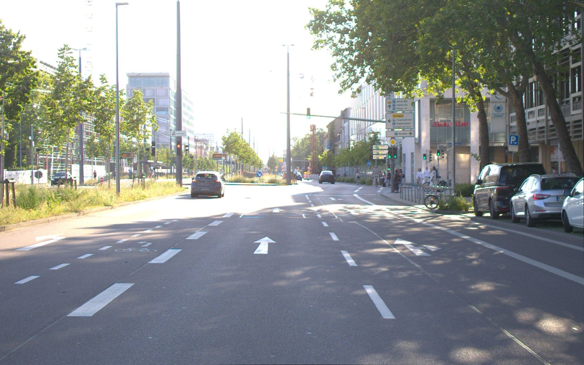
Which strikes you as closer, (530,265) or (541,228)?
(530,265)

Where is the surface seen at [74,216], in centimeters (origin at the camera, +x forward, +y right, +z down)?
(3033, -628, 109)

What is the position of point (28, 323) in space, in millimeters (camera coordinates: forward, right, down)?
(9866, -2473, 1363)

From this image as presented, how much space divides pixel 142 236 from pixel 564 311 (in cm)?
1289

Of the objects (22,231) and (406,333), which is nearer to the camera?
(406,333)

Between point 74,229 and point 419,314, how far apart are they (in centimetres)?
1515

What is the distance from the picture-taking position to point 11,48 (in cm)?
2963

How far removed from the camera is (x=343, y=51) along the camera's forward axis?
5458cm

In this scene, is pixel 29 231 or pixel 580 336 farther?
pixel 29 231

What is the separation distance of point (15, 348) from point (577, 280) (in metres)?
8.93

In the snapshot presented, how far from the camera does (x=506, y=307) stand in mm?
11687

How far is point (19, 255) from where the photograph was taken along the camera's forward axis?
1739 cm

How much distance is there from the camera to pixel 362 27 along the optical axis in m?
52.6

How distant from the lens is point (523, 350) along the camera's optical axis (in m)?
8.82

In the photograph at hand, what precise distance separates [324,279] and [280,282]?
0.68m

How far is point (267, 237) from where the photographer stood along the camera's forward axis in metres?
23.2

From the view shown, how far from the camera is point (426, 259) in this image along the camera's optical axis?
1785 centimetres

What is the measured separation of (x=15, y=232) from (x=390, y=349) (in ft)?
52.1

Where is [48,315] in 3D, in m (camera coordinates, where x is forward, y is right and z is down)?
(10.53, -2.44, 1.37)

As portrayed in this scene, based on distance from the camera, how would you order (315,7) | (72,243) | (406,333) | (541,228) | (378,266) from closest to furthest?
(406,333), (378,266), (72,243), (541,228), (315,7)

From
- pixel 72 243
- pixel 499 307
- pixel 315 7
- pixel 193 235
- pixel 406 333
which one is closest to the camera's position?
pixel 406 333

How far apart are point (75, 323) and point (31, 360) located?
1884 mm

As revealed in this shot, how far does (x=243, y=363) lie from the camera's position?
26.5ft
